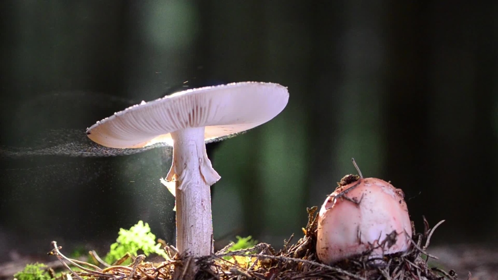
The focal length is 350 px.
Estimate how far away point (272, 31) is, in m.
0.275
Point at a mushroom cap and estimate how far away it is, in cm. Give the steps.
Position in the image: (192, 113)
Endpoints: (86, 134), (288, 95)
Span in pixels = √((288 − 86)² + (134 − 95)²) = 206 px
True span ≈ 10.1 cm
Distance from the camera = focal length × true span ÷ span in pixels = 350 × 10.1 ÷ 206 = 17.2 cm
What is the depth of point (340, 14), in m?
0.271
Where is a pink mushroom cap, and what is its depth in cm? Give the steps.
Position in the image: (363, 220)
Endpoints: (317, 235), (406, 206)
Span in pixels = √((406 − 317)² + (235 − 206)²) = 94 px
True span ≈ 4.3 cm
Distance from the camera = focal length × true span ÷ span in pixels = 350 × 4.3 ÷ 94 = 16.0 cm
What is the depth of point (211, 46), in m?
0.272
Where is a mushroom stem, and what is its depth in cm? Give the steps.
Position in the image: (193, 191)
Endpoints: (188, 128), (196, 255)
Span in pixels = √((196 − 188)² + (255 − 128)²) = 127 px
True span ≈ 7.2 cm
Distance from the camera = focal length × true span ÷ span in pixels = 350 × 7.2 ÷ 127 = 19.8 cm
